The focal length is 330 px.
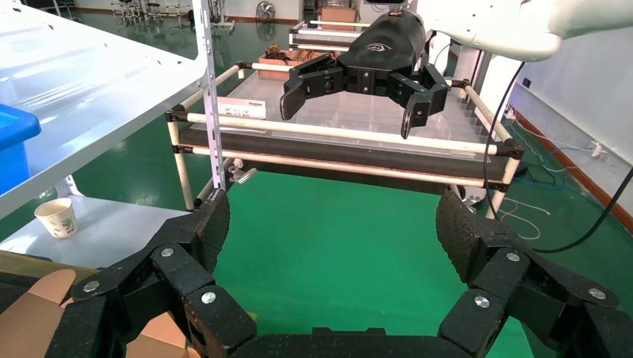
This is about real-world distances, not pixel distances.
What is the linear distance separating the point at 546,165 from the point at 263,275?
9.014 ft

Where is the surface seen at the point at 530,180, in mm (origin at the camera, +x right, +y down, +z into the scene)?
(1559, -21, 2360)

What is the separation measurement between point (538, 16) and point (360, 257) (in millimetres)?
480

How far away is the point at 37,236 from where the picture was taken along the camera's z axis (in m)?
0.737

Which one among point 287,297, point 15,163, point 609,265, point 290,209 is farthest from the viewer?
point 609,265

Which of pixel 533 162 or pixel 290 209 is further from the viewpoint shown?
pixel 533 162

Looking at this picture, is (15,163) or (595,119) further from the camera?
(595,119)

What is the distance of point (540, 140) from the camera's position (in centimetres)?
277.5

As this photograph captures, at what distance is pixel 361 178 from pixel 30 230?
2.841 feet

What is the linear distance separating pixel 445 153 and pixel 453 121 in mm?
248

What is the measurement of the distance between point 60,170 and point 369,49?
1.144ft

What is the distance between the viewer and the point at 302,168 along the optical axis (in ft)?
3.449

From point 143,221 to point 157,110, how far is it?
1.428 feet

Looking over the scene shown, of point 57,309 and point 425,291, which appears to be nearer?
point 57,309

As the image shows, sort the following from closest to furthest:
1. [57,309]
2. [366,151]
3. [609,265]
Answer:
1. [57,309]
2. [366,151]
3. [609,265]

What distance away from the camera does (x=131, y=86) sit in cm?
53.1

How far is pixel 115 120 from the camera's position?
1.393 feet

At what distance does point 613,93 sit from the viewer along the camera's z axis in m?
2.070

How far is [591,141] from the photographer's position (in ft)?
7.275

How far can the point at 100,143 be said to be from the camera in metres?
0.389

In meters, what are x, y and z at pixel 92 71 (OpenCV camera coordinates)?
(-0.388, -0.193, 0.554)

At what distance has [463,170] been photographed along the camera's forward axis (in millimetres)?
982

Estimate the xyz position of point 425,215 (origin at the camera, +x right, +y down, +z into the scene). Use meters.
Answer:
(0.245, 0.073, 0.739)
